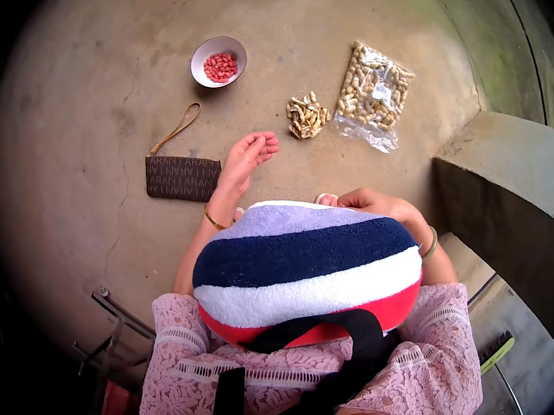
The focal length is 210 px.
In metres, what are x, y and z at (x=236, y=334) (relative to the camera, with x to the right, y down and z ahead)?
(-0.035, 0.102, 0.148)

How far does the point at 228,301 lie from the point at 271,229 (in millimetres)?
74

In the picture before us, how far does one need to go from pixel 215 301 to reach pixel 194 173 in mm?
372

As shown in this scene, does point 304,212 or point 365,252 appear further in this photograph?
point 304,212

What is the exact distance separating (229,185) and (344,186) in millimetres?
330

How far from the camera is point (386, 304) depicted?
14.7cm

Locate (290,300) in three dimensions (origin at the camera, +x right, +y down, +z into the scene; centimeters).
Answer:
(0.9, 7.1, 15.1)

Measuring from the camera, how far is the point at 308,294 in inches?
5.98

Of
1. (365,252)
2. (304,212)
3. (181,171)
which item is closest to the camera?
(365,252)

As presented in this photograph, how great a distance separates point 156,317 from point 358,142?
1.811 feet

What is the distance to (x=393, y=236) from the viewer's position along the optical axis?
0.17 metres

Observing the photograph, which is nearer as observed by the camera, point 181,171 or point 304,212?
point 304,212

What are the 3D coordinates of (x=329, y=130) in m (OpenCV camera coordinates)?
(0.122, -0.184, 0.471)

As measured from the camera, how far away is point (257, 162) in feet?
1.31

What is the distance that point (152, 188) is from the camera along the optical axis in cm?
46.1

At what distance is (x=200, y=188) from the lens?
47.9cm

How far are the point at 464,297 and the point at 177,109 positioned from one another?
667 mm

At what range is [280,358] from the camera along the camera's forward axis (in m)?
0.17

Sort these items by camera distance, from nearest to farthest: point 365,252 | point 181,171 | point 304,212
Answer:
point 365,252 < point 304,212 < point 181,171

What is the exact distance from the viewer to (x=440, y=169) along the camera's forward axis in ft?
1.64

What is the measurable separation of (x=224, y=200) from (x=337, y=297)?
0.24 metres

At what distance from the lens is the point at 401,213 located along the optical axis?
26.6cm
